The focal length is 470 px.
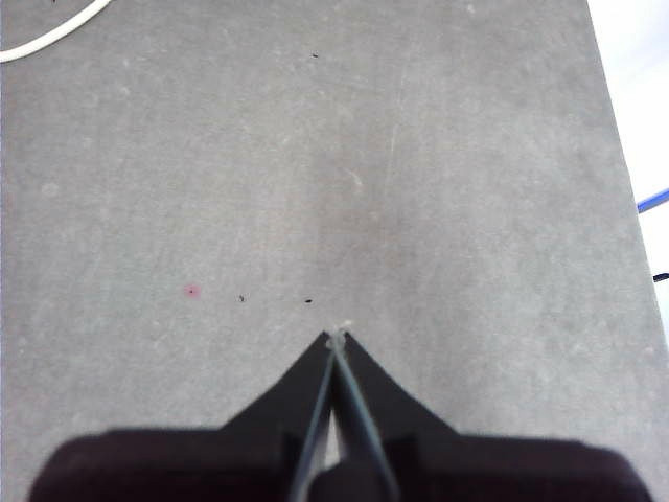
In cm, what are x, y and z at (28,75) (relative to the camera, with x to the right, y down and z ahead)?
(-24.2, -13.4, 36.3)

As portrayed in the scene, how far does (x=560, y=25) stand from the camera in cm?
60.8

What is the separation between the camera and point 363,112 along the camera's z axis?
1.500 ft

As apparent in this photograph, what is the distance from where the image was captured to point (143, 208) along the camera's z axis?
359 millimetres

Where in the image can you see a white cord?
[52, 36]

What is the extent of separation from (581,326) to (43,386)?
1.476 feet

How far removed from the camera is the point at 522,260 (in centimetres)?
46.1

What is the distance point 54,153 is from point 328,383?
1.112 feet

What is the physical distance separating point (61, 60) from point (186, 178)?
0.448ft

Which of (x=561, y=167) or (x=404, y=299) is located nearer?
(x=404, y=299)

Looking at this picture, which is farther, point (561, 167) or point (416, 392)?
point (561, 167)

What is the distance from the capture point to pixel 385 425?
8.2cm

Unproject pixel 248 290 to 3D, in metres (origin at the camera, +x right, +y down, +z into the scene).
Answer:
(-0.074, 0.032, 0.365)

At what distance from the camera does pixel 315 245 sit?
396 mm

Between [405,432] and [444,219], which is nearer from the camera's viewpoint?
[405,432]

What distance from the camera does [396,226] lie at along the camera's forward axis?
428 mm

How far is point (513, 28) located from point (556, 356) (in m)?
0.391

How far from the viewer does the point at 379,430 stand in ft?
0.262
